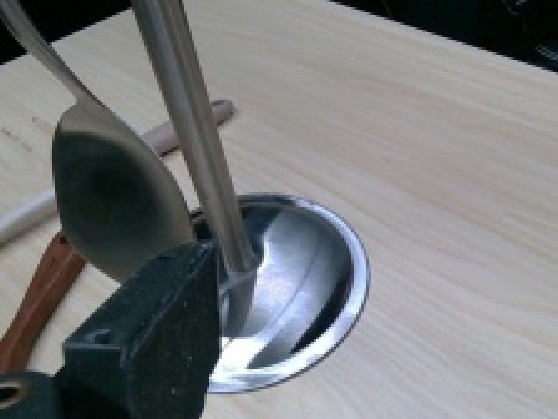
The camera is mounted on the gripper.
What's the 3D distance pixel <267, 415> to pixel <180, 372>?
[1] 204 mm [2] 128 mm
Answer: [1] 204 mm
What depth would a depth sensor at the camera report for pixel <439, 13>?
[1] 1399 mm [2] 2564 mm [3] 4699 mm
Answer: [1] 1399 mm
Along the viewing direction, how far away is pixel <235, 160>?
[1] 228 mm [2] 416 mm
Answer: [2] 416 mm
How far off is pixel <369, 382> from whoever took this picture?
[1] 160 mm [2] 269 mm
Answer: [2] 269 mm
